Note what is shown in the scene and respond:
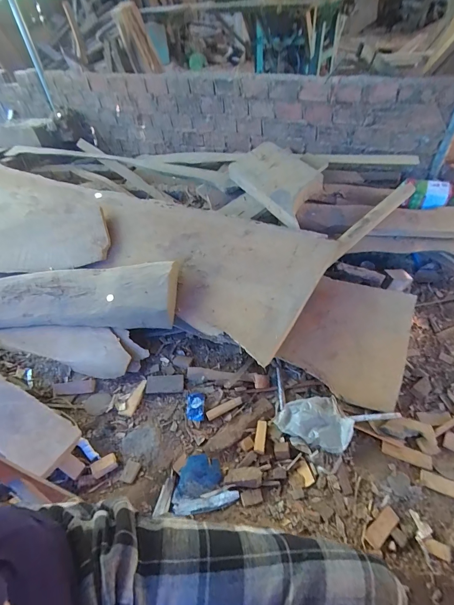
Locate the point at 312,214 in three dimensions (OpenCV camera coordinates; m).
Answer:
(0.410, -0.422, 1.502)

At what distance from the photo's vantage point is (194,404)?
114.0cm

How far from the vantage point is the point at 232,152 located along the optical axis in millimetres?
2194

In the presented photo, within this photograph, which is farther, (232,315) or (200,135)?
(200,135)

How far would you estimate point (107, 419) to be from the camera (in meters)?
1.14

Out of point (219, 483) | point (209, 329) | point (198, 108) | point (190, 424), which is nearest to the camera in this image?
point (219, 483)

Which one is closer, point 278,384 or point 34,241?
point 278,384

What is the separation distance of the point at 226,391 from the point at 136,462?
0.38 metres

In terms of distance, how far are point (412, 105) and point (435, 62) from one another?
7.53 inches

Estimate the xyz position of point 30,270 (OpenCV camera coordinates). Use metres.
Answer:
(-0.970, -0.158, 1.537)

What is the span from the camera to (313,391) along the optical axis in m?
1.15

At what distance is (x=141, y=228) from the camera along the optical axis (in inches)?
62.98

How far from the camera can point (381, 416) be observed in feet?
3.36

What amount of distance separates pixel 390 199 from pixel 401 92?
64.9cm

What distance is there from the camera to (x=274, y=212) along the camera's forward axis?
4.989 feet

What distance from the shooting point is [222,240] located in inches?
57.45

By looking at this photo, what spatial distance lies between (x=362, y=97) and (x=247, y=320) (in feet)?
4.59

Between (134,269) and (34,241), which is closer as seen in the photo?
(134,269)

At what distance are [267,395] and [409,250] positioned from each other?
3.303 feet

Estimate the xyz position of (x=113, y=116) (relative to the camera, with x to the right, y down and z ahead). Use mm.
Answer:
(-837, -1368, 2289)

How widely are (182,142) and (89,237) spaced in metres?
1.18

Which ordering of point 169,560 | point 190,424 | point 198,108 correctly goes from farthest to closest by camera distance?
point 198,108, point 190,424, point 169,560

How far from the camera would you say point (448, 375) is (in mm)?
1161
